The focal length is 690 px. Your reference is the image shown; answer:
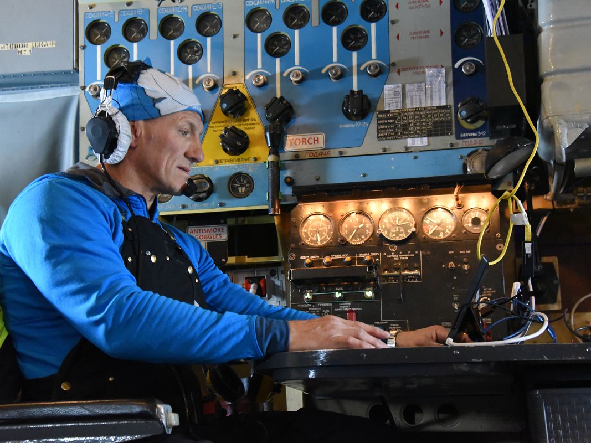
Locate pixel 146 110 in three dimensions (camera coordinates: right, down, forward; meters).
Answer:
(-0.44, -0.33, 2.06)

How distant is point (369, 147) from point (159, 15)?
3.67ft

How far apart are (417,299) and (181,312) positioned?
1238 millimetres

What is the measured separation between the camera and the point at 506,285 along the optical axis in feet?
8.33

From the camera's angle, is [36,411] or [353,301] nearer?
[36,411]

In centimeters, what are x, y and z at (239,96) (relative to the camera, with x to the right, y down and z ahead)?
(-23, -50, 280)

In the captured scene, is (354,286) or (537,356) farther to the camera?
(354,286)

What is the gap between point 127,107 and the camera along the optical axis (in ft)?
6.69

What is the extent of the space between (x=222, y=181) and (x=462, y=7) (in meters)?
1.18

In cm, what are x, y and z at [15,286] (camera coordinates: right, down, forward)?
(-64, 15, 159)

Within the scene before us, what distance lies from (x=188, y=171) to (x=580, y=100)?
1.19 metres

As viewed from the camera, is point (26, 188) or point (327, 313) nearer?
point (26, 188)

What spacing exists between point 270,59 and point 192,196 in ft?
2.15

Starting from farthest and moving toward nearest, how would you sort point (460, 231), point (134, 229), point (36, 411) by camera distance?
point (460, 231), point (134, 229), point (36, 411)

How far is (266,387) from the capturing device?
7.22 feet

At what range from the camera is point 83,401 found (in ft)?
3.81

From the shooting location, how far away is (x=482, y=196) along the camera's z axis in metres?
2.59

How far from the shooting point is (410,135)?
105 inches

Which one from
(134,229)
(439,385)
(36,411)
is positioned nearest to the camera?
(36,411)

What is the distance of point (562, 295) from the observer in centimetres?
293

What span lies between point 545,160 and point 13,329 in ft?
5.68

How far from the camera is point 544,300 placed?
8.97ft

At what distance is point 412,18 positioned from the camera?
2777 mm
